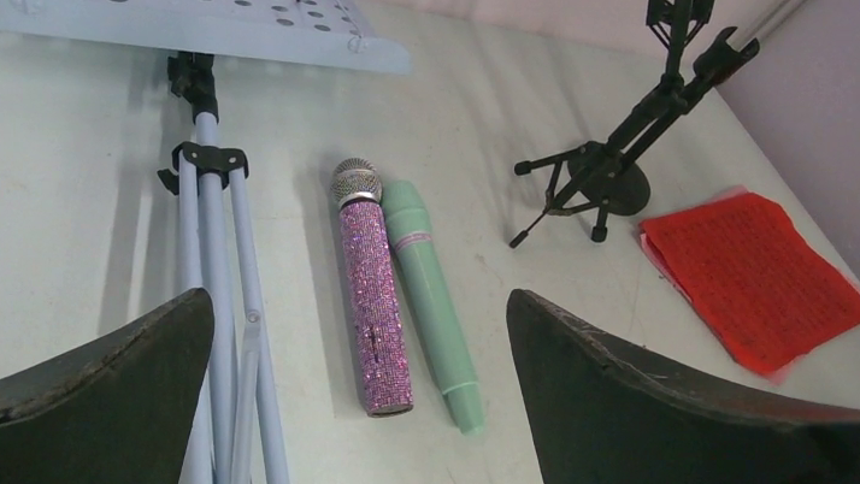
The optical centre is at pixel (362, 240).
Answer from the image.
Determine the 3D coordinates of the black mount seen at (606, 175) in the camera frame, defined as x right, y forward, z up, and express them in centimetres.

(24.5, 51.8, 6.6)

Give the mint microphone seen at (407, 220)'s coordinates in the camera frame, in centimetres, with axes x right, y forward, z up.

(4.1, 47.7, 1.8)

